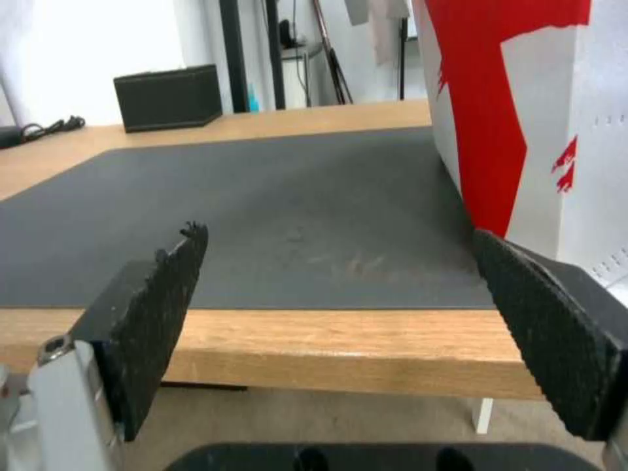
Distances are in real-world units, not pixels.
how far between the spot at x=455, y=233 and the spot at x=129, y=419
271 millimetres

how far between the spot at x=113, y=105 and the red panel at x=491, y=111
977 millimetres

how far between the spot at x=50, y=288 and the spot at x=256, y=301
187 millimetres

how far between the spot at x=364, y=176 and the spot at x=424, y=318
211 millimetres

